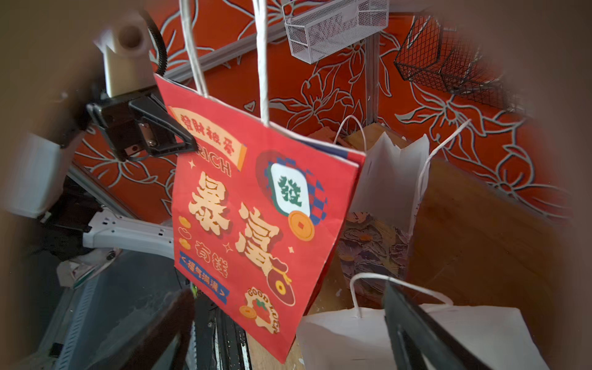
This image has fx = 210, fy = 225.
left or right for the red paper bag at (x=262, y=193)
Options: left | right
left
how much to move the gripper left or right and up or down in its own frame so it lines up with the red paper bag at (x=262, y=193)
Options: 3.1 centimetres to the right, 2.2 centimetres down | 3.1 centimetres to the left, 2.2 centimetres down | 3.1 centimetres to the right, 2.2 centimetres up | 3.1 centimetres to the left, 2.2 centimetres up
3.1 centimetres to the left, 2.2 centimetres down
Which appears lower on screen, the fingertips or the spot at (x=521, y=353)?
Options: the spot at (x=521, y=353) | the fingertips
the spot at (x=521, y=353)
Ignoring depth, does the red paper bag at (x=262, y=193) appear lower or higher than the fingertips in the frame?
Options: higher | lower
higher
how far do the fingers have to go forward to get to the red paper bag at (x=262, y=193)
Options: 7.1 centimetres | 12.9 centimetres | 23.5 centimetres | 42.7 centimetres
12.9 centimetres
